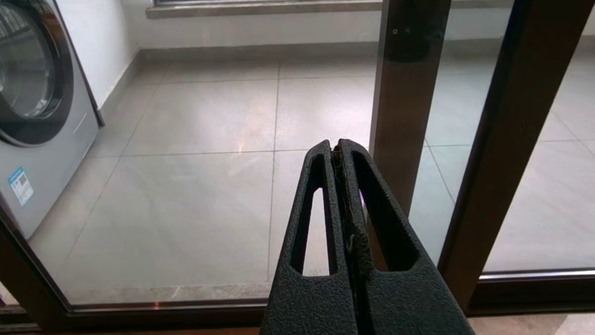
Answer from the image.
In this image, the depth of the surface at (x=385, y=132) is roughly 25.1 in.
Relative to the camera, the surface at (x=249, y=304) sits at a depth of 36.8 in.
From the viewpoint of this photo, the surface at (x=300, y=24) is 79.8 in away.
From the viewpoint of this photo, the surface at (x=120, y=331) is 39.0 in away.
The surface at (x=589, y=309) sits 37.0 in from the camera.
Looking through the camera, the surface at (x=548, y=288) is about 35.2 in away.
